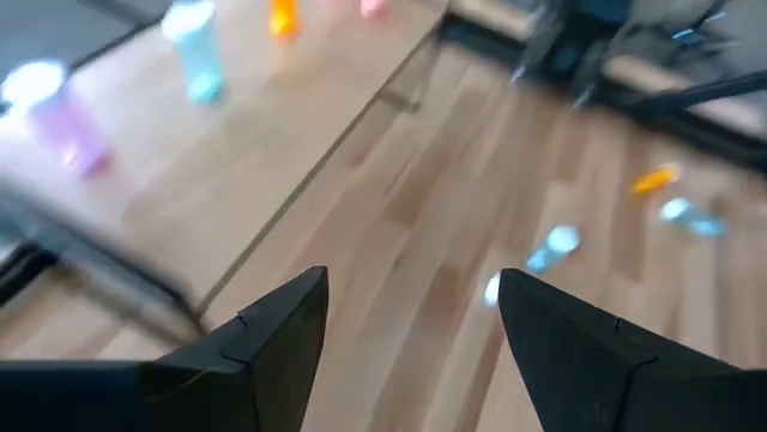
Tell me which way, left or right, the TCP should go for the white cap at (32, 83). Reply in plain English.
Horizontally, the white cap at (32, 83) is offset from the gripper to the left.
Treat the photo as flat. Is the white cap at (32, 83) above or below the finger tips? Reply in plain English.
In the photo, the white cap at (32, 83) is above the finger tips.
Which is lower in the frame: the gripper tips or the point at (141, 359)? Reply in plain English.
The point at (141, 359) is lower in the frame.
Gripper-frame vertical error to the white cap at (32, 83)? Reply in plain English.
The gripper's vertical error to the white cap at (32, 83), expressed in its own frame, is 5.3 centimetres up.
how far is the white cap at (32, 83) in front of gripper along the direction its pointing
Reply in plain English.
Only counting the approach direction, the white cap at (32, 83) is forward of the fingertip plane by 11.1 centimetres.
